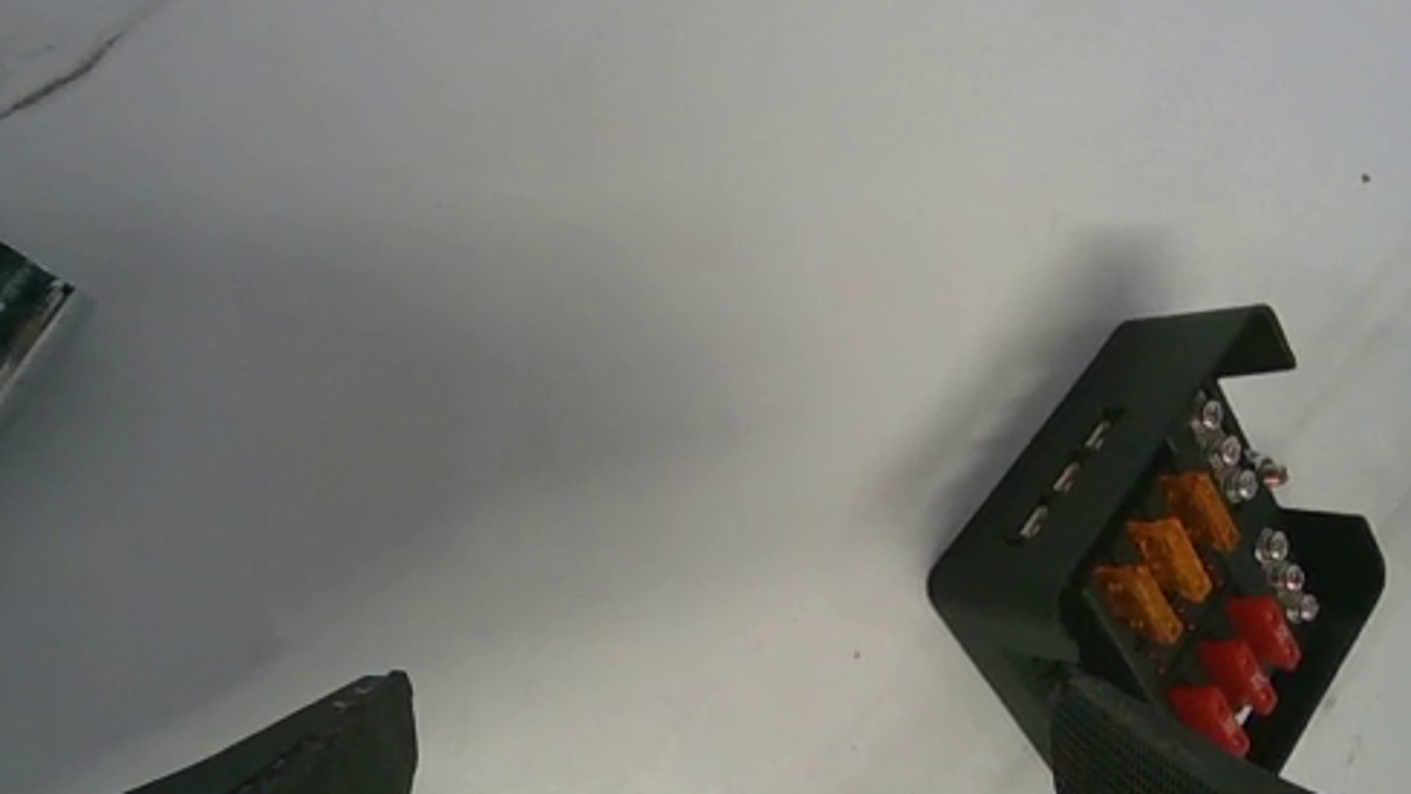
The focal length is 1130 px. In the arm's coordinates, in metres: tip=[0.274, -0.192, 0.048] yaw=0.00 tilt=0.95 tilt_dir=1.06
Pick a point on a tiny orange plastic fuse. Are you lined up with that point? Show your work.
Tiny orange plastic fuse: at (1129, 590)
Going straight down, the gripper lands at: (554, 646)
Error right in the picture ≈ 0.104 m
Error up in the picture ≈ 0.005 m
Picture right, in the arm's axes = (cos(yaw), sin(yaw)) = (cos(0.00), sin(0.00)) = (1.000, 0.000)
Picture up, in the arm's axes = (-sin(yaw), cos(yaw)) = (0.000, 1.000)
Move = error right × picture right + error up × picture up = 0.104 × (1.000, 0.000) + 0.005 × (0.000, 1.000) = (0.104, 0.005) m
New position = tip + move = (0.274, -0.192) + (0.104, 0.005) = (0.378, -0.187) m
Length of the move = √(0.104² + 0.005²) = 0.104 m
Lined up (within 0.02 m)? 0.104 ≥ 0.02, so no
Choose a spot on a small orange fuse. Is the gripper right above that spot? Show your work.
Small orange fuse: at (1196, 498)
Going straight down, the gripper lands at: (554, 646)
Error right in the picture ≈ 0.122 m
Error up in the picture ≈ 0.022 m
Picture right, in the arm's axes = (cos(yaw), sin(yaw)) = (cos(0.00), sin(0.00)) = (1.000, 0.000)
Picture up, in the arm's axes = (-sin(yaw), cos(yaw)) = (0.000, 1.000)
Move = error right × picture right + error up × picture up = 0.122 × (1.000, 0.000) + 0.022 × (0.000, 1.000) = (0.122, 0.022) m
New position = tip + move = (0.274, -0.192) + (0.122, 0.022) = (0.396, -0.170) m
Length of the move = √(0.122² + 0.022²) = 0.124 m
Lined up (within 0.02 m)? 0.124 ≥ 0.02, so no
